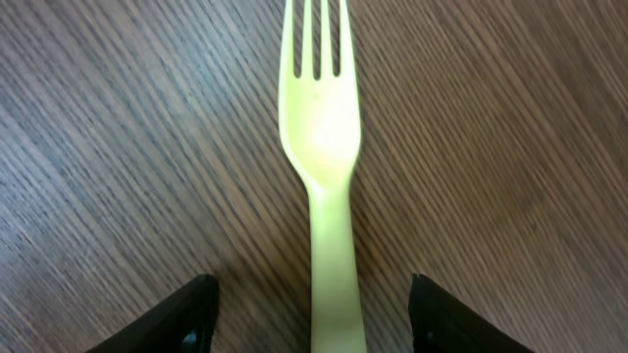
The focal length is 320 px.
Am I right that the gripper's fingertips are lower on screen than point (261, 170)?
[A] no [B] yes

[B]

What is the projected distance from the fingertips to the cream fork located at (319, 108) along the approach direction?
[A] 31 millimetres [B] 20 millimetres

[A]

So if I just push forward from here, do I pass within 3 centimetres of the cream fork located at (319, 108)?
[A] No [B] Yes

[A]

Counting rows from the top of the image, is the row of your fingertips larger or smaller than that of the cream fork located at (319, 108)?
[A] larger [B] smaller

[A]

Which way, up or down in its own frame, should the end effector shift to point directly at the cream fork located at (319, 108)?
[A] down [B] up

[B]

